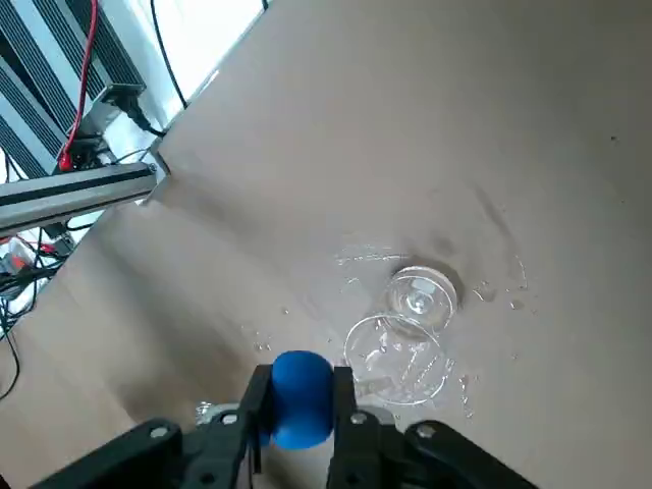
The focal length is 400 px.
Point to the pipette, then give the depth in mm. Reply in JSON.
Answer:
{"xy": [303, 400], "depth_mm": 131}

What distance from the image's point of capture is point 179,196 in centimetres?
53.8

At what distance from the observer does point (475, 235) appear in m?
0.400

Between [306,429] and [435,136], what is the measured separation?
325 millimetres

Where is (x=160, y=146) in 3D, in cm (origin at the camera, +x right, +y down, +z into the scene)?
(-22.3, -13.4, 52.4)

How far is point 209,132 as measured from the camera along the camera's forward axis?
0.487 meters

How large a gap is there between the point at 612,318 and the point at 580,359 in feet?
0.177

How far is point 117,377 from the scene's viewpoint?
742 mm

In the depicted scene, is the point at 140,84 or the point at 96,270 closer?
the point at 140,84

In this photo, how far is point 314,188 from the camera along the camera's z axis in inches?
17.90

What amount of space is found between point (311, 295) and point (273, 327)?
0.084 metres

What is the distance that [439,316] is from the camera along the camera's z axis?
442 millimetres

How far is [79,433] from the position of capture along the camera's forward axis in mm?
874

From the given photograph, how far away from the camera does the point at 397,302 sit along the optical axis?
0.458 metres

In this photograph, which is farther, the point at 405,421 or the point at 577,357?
the point at 405,421

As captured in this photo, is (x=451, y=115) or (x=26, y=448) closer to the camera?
(x=451, y=115)

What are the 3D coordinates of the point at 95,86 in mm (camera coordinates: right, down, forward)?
(-276, -191, 465)

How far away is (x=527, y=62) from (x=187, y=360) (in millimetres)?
610
